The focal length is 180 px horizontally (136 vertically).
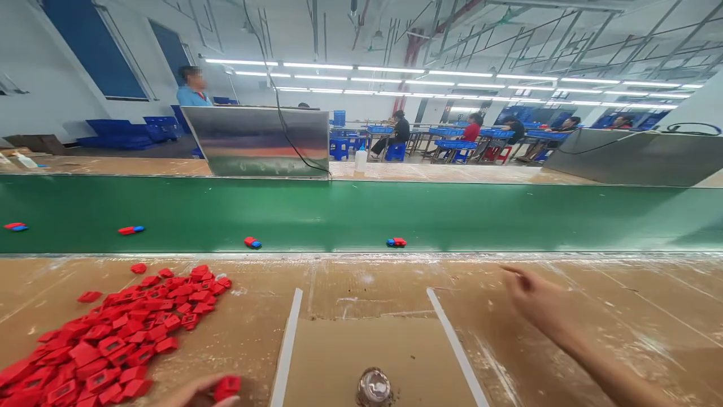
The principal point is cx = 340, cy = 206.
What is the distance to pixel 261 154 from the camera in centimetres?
88.2

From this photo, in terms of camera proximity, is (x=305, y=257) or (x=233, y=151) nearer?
(x=305, y=257)

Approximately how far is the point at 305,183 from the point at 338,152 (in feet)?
9.50

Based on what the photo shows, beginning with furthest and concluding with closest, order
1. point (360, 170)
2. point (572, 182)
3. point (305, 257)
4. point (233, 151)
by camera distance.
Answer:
1. point (572, 182)
2. point (360, 170)
3. point (233, 151)
4. point (305, 257)

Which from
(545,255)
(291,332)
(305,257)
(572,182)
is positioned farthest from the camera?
(572,182)

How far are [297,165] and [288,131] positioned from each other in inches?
8.18

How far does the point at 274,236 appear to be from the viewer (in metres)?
1.29

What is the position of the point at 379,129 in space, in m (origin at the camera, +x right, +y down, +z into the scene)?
(0.714, -1.885, 3.320)

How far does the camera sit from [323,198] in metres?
1.08

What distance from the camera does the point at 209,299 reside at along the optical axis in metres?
0.34

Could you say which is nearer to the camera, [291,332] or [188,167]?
[291,332]

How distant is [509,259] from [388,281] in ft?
1.21

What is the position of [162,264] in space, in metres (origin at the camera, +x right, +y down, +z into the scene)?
(-0.430, 0.184, 0.433)

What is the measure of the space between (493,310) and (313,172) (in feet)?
2.99

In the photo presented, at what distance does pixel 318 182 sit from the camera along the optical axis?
1.01 meters

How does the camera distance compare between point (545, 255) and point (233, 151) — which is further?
point (233, 151)

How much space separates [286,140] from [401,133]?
3.45 meters

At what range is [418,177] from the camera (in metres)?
1.05

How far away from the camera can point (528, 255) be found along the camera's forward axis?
511 mm

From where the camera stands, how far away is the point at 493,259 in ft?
1.59

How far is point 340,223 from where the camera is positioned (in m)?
1.23

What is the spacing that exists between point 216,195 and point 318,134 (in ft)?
2.41

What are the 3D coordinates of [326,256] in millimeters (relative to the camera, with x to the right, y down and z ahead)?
(-38, 167, 464)
